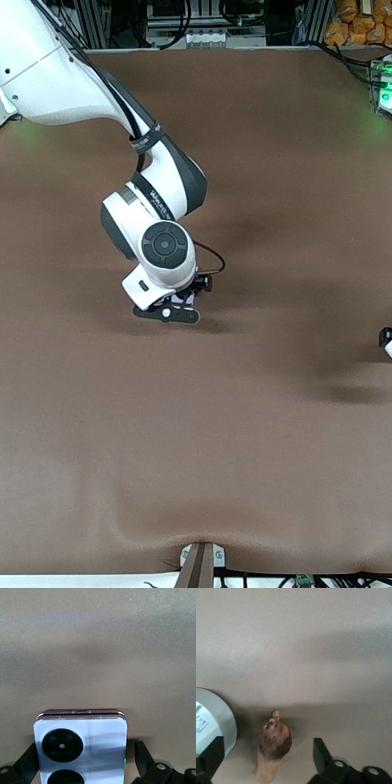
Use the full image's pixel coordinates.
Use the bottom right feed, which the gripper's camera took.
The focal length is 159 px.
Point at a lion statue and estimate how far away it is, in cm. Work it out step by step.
Location: (275, 745)
Opposite edges: (259, 741), (285, 755)
Span in pixels = sqrt((285 - 259)**2 + (755 - 741)**2) = 30 px
Real span ~ 2.8 cm
Distance = focal length * real span / span in pixels = 159 * 2.8 / 30 = 14.8 cm
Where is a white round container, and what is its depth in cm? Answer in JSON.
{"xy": [208, 715], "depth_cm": 19.0}
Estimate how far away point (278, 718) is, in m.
0.204
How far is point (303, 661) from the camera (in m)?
0.188
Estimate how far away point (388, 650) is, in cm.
16.9
